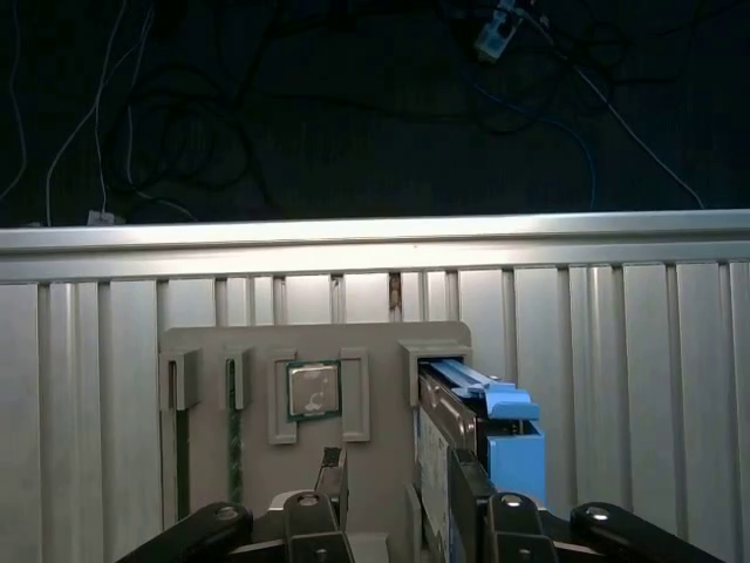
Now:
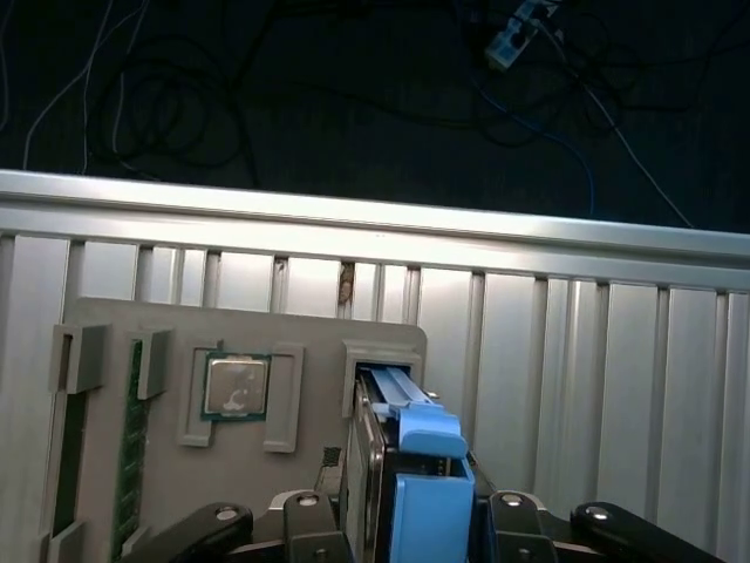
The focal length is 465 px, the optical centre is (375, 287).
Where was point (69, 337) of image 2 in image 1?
[173, 363]
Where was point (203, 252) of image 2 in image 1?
[269, 278]
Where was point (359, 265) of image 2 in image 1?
[404, 275]
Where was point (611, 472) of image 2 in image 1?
[641, 429]
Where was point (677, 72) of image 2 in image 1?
[663, 42]
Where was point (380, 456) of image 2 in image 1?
[472, 426]
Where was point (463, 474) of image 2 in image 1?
[534, 432]
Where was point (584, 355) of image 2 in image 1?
[606, 331]
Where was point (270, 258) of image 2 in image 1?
[327, 277]
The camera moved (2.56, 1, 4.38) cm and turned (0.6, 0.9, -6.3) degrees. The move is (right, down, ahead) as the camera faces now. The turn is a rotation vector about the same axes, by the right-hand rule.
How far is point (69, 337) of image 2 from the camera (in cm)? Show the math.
In image 1: (173, 363)
Lens distortion: small
With the camera's turn undone = (173, 363) rotated by (-0.6, -0.9, 6.3) degrees = (156, 345)
Shift in x = 156 - 69 = 87 px
Pixels from centre = 156 - 375 = -219 px
Depth = (focal length * move right - pixels from centre * move ahead) / shift = (465 * 2.56 - (-219) * 4.38) / 87 = (1190.4 - (-959.22)) / 87 = 2149.62 / 87 = 24.7 cm
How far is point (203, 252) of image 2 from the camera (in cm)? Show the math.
In image 1: (269, 278)
Lens distortion: small
With the camera's turn undone = (269, 278) rotated by (-0.6, -0.9, 6.3) degrees = (263, 271)
Shift in x = 263 - 203 = 60 px
Pixels from centre = 263 - 375 = -112 px
Depth = (focal length * move right - pixels from centre * move ahead) / shift = (465 * 2.56 - (-112) * 4.38) / 60 = (1190.4 - (-490.56)) / 60 = 1680.96 / 60 = 28.0 cm
